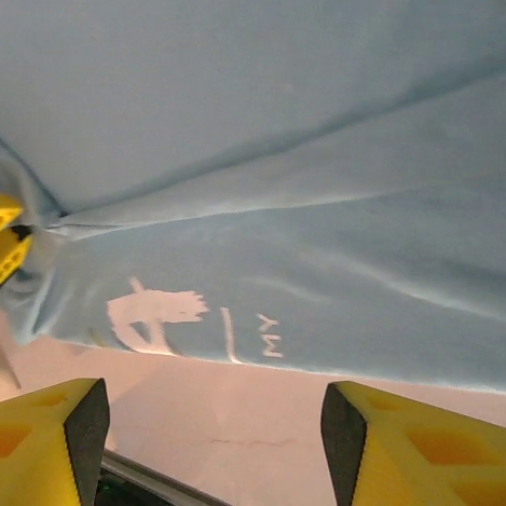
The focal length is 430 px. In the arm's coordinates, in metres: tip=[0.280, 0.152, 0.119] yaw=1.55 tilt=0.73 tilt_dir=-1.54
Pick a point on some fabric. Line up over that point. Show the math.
Fabric: at (301, 179)
Going straight down, the gripper lands at: (399, 236)
Error right in the picture ≈ -0.045 m
Error up in the picture ≈ 0.012 m
Picture right, in the arm's axes = (cos(yaw), sin(yaw)) = (cos(1.55), sin(1.55)) = (0.021, 1.000)
Picture up, in the arm's axes = (-sin(yaw), cos(yaw)) = (-1.000, 0.021)
Move = error right × picture right + error up × picture up = -0.045 × (0.021, 1.000) + 0.012 × (-1.000, 0.021) = (-0.013, -0.045) m
Target = tip + move = (0.280, 0.152) + (-0.013, -0.045) = (0.267, 0.107) m
Length of the move = √((-0.013)² + (-0.045)²) = 0.047 m
Lined up before moving (within 0.02 m)? 0.047 ≥ 0.02, so no
